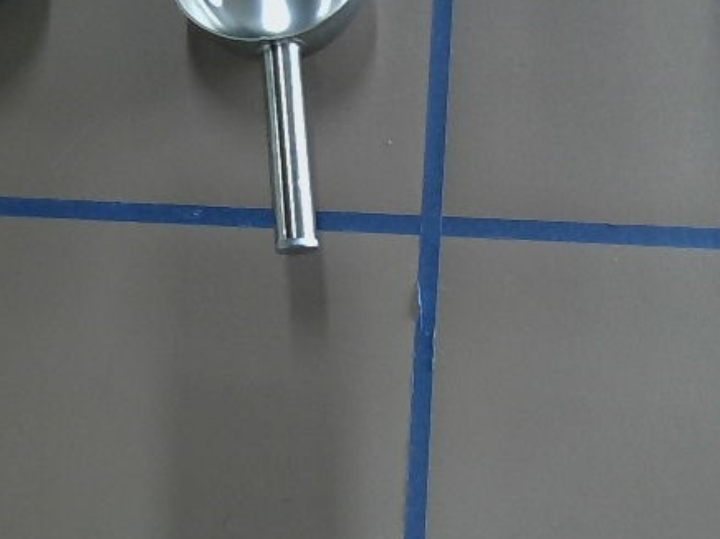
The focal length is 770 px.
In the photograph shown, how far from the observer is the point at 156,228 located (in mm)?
389

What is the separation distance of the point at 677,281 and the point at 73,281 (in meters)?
0.300

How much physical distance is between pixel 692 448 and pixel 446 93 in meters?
0.209

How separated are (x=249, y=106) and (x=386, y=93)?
2.76 inches

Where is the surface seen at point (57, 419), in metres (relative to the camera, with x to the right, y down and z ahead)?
(-0.152, 0.075, 0.389)

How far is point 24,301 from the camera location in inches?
15.46

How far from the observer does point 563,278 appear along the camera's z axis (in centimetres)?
37.2

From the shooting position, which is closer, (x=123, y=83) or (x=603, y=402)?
(x=603, y=402)

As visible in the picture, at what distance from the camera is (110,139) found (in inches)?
15.45

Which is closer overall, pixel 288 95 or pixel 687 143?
pixel 288 95

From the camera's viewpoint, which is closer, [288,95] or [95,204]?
[288,95]

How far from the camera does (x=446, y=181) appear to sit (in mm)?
378

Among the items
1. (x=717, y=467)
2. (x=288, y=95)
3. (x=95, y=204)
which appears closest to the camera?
(x=288, y=95)

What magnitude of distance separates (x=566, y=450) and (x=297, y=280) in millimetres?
154

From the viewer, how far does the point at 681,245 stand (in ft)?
1.209

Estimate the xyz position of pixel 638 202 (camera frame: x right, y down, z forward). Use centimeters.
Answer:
(13.6, -3.3, 37.1)

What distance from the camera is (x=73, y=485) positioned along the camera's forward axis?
38.7 centimetres

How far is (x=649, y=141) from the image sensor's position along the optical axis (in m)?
0.371

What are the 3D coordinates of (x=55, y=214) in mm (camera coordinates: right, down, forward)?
(-156, -29, 393)

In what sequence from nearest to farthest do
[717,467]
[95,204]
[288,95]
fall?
[288,95]
[717,467]
[95,204]

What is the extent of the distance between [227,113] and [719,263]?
0.253 meters

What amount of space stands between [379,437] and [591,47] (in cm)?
21.9

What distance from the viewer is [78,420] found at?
38.8cm
